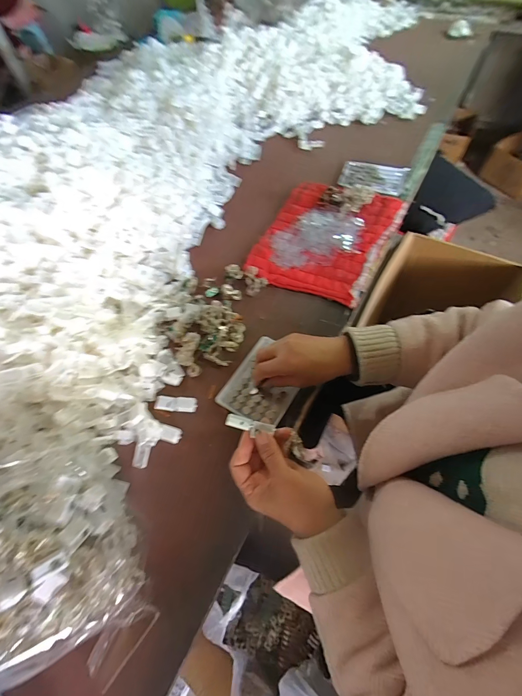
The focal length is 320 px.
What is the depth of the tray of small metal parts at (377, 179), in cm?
70.8
